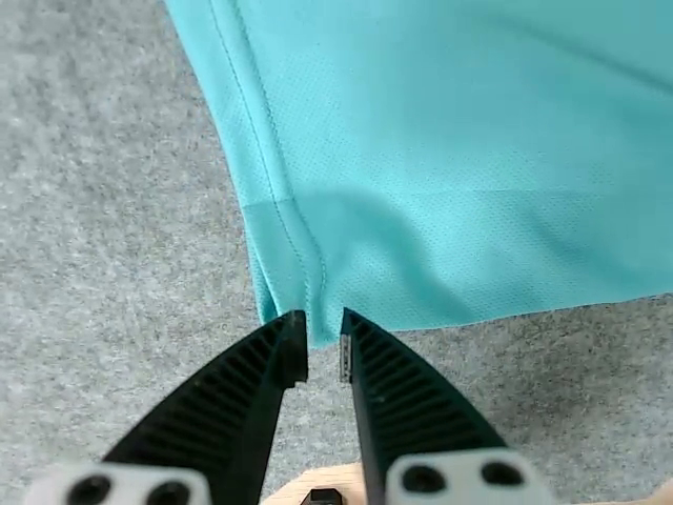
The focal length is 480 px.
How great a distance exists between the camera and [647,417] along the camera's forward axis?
0.785 feet

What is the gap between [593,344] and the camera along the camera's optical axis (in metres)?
0.219

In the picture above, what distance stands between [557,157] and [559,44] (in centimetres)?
4.0

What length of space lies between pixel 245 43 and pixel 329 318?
106mm

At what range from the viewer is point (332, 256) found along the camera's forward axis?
0.186m

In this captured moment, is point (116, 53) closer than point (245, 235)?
Yes

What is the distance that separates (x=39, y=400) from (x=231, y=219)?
0.462ft

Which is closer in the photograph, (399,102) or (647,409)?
(399,102)

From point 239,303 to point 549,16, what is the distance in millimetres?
158

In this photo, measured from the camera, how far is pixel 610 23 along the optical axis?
0.518 ft

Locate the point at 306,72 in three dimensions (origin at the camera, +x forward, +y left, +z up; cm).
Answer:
(16.5, 0.6, 6.0)

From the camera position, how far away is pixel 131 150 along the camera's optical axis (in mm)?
178

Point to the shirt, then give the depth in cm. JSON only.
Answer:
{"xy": [443, 189], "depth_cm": 18.1}

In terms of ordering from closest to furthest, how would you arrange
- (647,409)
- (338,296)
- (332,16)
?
(332,16) → (338,296) → (647,409)

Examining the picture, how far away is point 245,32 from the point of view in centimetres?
15.9

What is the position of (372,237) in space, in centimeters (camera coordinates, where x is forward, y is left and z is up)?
(18.3, -1.9, 0.4)

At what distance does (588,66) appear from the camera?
16.5 centimetres

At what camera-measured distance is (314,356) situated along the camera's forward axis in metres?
0.222
